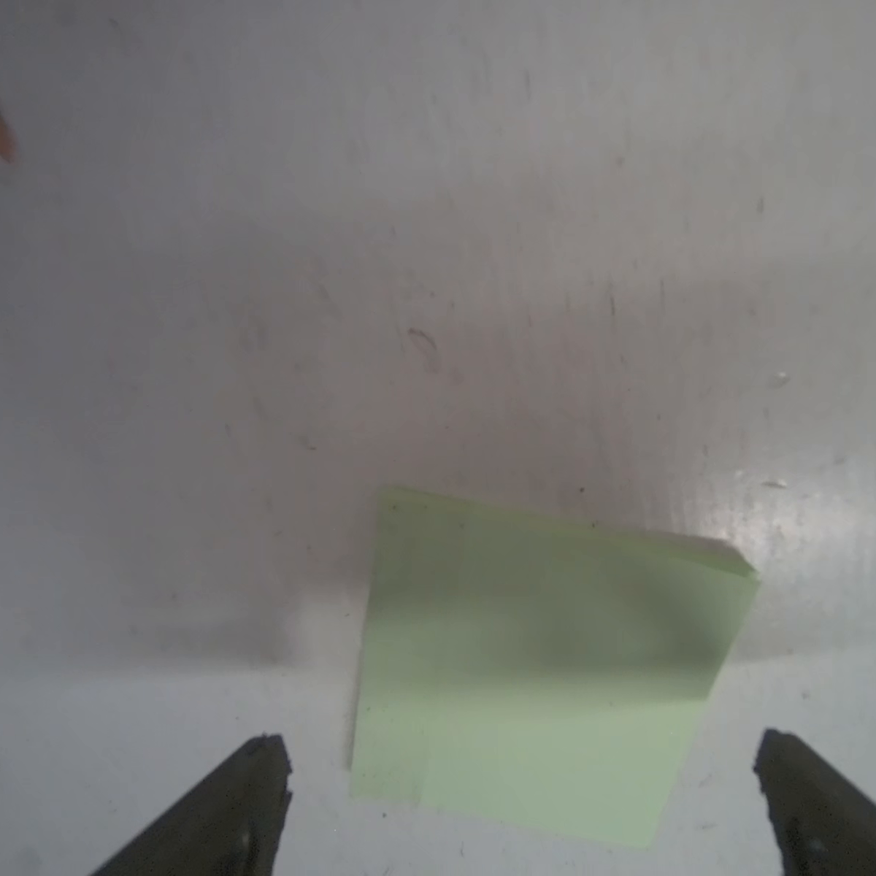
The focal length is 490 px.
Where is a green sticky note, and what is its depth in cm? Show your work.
Location: (548, 643)
Endpoints: (363, 641), (706, 699)
Span in the image = √((706 − 363)² + (699 − 641)²) = 348 px
True span ≈ 8.2 cm
Distance from the camera = focal length × true span / span in the image = 490 × 8.2 / 348 = 11.5 cm
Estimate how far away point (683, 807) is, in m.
0.131
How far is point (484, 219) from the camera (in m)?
0.084
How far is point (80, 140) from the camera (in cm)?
8.3
